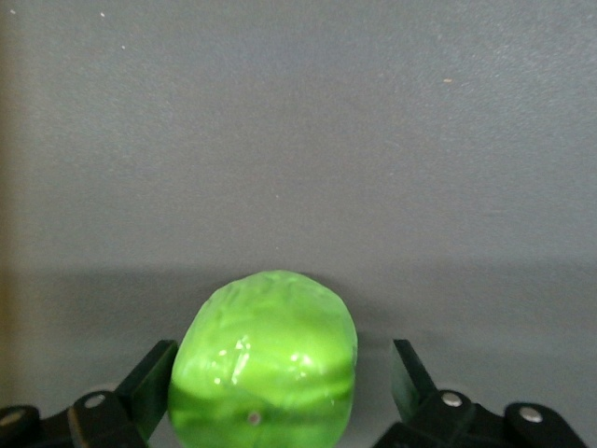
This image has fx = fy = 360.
Q1. From the camera, how far is pixel (x=219, y=94)? (Unit: centimetres) Answer in a sentence.
A1. It's roughly 16.8 cm from the lens.

Q2. In this picture, how far from the camera is pixel (x=406, y=16)? (Unit: centimetres) Answer in a sentence.
A2. The camera is 16.4 cm from pixel (x=406, y=16).

Q3. Which is more close to camera, pixel (x=374, y=194) or pixel (x=262, y=352)? Answer in a sentence.
A3. Pixel (x=262, y=352) is closer.

